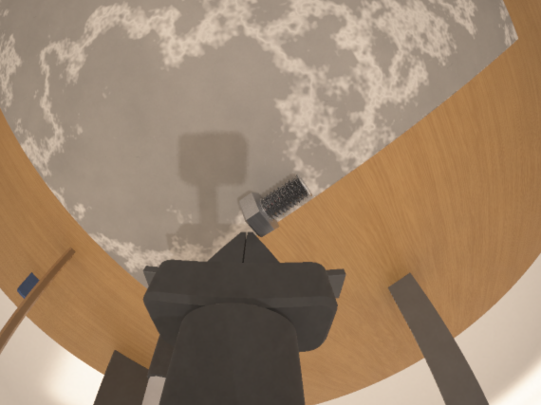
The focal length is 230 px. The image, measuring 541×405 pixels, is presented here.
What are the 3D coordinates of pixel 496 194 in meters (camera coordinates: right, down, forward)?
(1.908, -0.047, 1.269)

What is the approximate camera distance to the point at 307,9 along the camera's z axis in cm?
12.2

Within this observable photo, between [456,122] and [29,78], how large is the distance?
167.6 centimetres

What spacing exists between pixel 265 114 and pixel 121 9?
151 millimetres

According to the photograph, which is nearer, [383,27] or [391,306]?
[383,27]

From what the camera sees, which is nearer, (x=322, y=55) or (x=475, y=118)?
(x=322, y=55)

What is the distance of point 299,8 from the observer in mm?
122

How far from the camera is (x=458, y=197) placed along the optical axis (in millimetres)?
1242

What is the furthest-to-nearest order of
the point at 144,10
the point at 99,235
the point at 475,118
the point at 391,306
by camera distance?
the point at 391,306, the point at 475,118, the point at 99,235, the point at 144,10

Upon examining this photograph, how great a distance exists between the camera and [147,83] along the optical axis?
13.8 centimetres

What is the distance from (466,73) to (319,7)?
0.516 ft

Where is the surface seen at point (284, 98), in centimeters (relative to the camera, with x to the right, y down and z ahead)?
(1.0, -7.4, 15.1)

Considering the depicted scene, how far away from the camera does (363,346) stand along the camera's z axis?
1.96m

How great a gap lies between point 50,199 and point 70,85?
5.352 ft

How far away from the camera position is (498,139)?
106.6 cm

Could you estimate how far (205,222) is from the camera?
0.19 metres

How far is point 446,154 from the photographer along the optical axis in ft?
3.61
